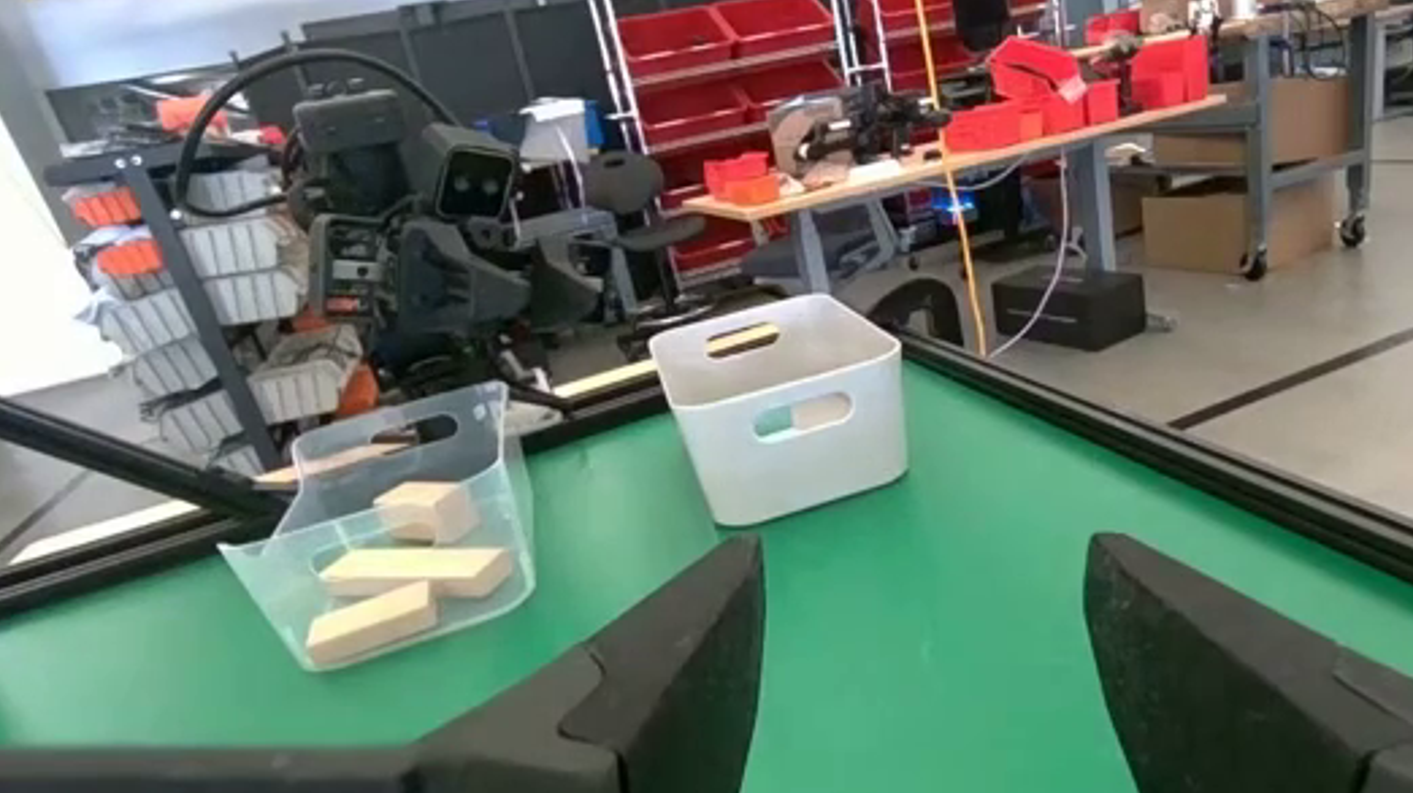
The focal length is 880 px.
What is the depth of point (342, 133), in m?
0.505
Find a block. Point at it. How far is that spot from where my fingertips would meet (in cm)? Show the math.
Where the fingertips would meet: pixel (922, 569), depth ≈ 10.9 cm
Block: pixel (385, 618), depth ≈ 43.8 cm
Ahead = object depth - fingertip depth = 43.8 - 10.9 = 32.9 cm
Right of the fingertips ≈ -23.9 cm
Down from the fingertips ≈ 8.1 cm
Straight-line distance = √(ahead² + right² + down²) = √(32.9² + (-23.9)² + 8.1²) = 41.5 cm
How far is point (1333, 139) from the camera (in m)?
3.279
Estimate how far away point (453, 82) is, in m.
3.985
